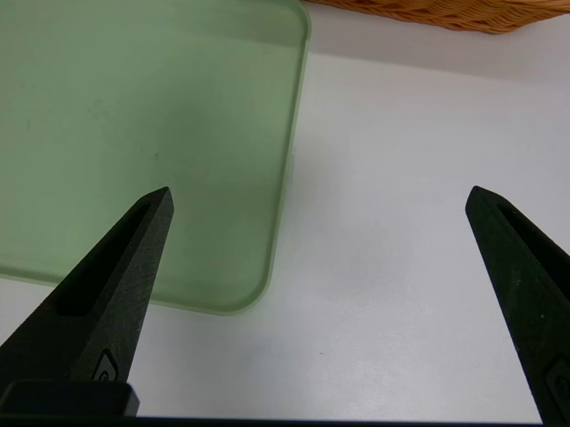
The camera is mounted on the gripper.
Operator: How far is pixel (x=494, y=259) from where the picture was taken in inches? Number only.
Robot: 4.0
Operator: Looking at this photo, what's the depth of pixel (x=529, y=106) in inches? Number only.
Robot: 12.7
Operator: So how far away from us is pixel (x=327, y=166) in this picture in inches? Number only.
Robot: 12.4
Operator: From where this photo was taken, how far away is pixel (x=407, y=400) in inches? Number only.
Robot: 11.3
